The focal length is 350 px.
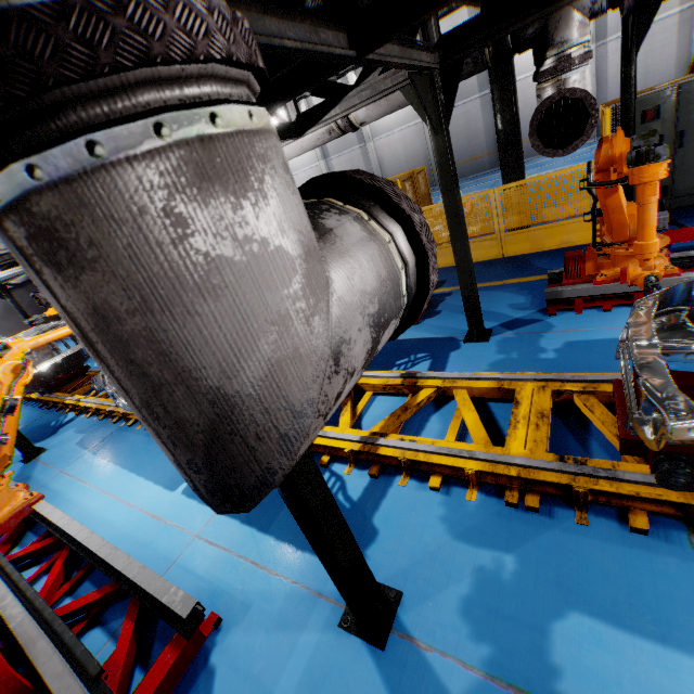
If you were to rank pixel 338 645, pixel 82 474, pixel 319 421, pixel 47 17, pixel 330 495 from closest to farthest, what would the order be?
1. pixel 47 17
2. pixel 319 421
3. pixel 330 495
4. pixel 338 645
5. pixel 82 474

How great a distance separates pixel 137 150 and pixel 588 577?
314 cm

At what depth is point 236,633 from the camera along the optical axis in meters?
2.69

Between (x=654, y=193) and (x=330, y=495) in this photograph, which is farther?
(x=654, y=193)

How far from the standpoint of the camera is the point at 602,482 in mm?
2553

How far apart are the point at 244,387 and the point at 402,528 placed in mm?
2916

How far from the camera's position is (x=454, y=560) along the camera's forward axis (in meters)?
2.63

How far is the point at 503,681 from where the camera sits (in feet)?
6.51

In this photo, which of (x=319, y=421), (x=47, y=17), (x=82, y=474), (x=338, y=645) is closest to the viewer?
(x=47, y=17)

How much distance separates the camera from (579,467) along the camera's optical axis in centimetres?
266

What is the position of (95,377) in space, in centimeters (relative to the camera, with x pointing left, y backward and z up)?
(441, -610, -54)

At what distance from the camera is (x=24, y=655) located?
3.13 meters

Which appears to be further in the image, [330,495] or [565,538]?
[565,538]

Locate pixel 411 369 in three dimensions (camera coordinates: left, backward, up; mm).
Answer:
(-949, -5105, -327)

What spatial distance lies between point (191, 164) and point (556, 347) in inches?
193

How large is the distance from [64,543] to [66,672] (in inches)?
86.7

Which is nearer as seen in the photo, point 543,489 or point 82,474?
point 543,489

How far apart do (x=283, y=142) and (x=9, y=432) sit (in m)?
5.35

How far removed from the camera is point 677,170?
266 inches

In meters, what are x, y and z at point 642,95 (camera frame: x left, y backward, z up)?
(-5.50, -6.46, 4.67)

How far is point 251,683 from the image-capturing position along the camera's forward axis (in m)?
2.38

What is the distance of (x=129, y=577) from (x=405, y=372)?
3557mm

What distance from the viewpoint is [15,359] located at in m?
4.59
